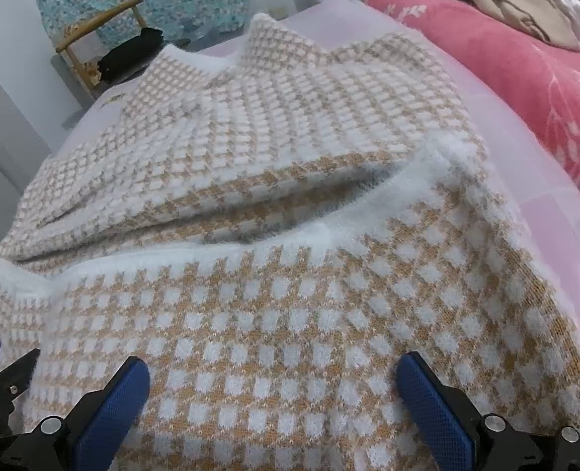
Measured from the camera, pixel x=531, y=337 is 6.9cm away.
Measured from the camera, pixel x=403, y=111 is 15.0cm away.
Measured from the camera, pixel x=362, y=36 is 30.8cm away.
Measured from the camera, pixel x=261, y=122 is 19.1cm away.
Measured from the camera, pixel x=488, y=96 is 18.3cm away.
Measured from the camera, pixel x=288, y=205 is 14.3cm away.
